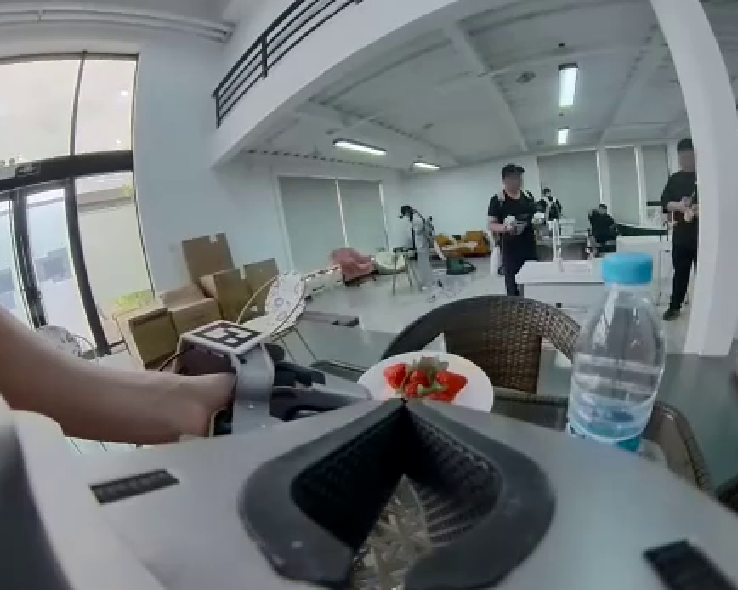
> which one closer to camera, the point at (259,169) or the point at (175,223)?
The point at (175,223).
> In this picture, how far from the camera is the point at (582,286)?
1.10 m.
> Between the point at (408,73) and the point at (427,301), which is nearer the lens?
The point at (408,73).
